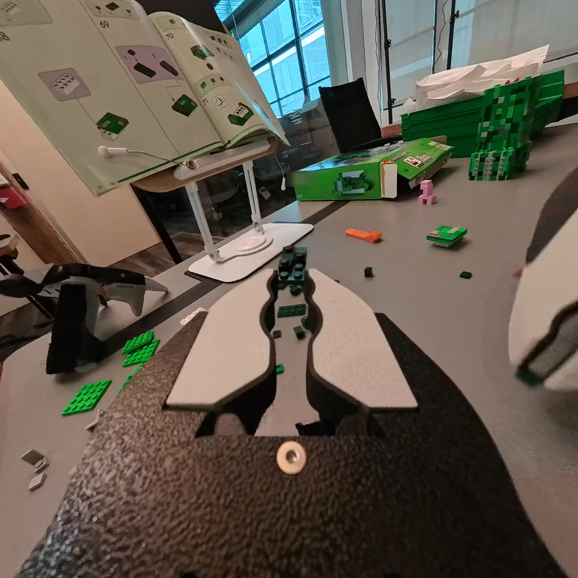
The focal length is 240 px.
Quick sanity check: the instruction book at (125, 78) more than 0.1 m out from the camera?

Yep.

Is the spot at (19, 292) set back farther from the camera than the spot at (198, 102)?

Nope.

Tell me which of the spot at (291, 354) and the spot at (329, 342) sits nearer to the lens.

The spot at (329, 342).

Between the spot at (91, 239) and the spot at (17, 80), which is further from where the shot was taken?

The spot at (91, 239).

Work out how far the instruction book at (125, 78) is from the spot at (198, 102).

Approx. 0.087 m.

